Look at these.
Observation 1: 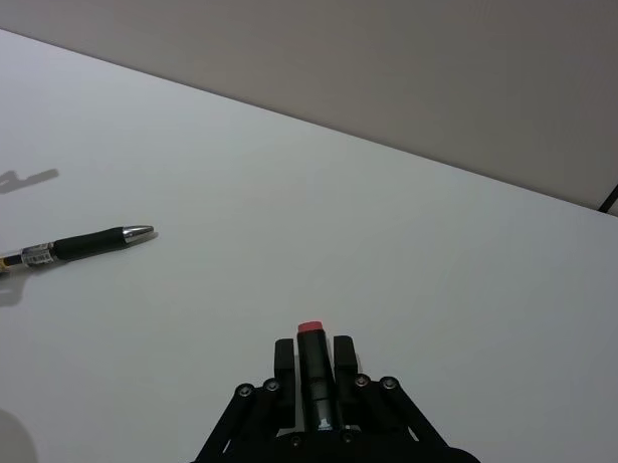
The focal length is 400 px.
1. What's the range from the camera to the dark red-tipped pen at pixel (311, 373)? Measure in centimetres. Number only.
14.9
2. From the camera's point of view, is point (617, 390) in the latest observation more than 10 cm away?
Yep.
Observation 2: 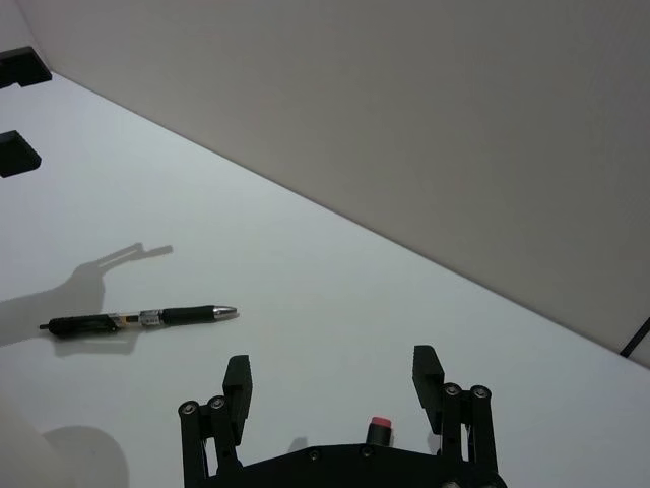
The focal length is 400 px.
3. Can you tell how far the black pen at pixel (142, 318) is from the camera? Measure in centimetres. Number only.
29.5
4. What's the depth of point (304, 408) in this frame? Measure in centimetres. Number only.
25.3
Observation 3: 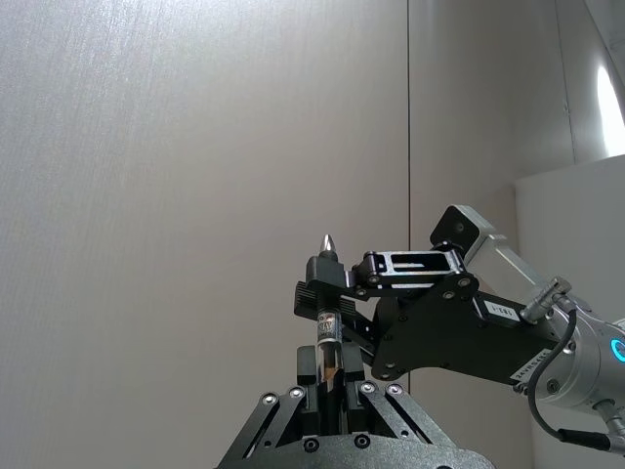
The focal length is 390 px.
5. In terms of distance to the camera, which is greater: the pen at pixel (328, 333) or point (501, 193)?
point (501, 193)
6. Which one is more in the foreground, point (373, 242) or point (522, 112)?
point (373, 242)
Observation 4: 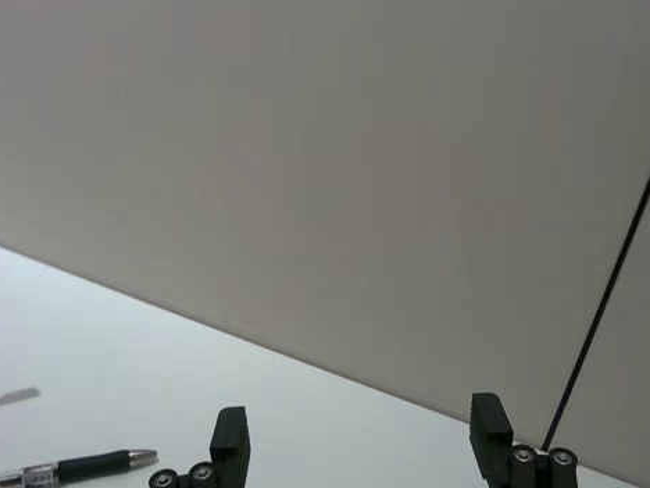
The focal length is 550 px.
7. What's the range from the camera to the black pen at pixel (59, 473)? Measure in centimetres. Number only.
30.8
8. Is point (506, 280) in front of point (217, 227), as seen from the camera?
Yep.
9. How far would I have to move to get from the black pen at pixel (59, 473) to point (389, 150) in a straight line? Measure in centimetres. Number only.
27.5
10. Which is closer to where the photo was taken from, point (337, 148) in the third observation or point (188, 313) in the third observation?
point (188, 313) in the third observation
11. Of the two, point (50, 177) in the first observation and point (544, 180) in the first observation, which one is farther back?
point (50, 177) in the first observation
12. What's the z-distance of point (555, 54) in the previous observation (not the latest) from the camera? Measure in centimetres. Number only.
125.6
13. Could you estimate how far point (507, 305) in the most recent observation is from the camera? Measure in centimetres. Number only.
36.2
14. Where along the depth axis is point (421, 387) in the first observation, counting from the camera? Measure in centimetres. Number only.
17.9
